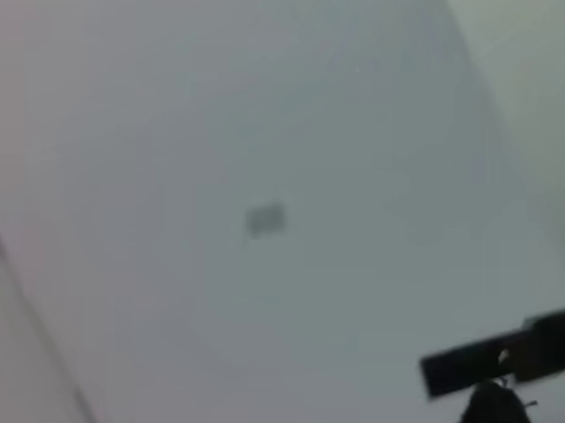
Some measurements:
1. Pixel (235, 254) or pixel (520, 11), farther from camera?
pixel (520, 11)
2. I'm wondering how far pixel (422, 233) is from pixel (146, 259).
about 0.219 m
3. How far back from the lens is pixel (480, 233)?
about 0.814 m
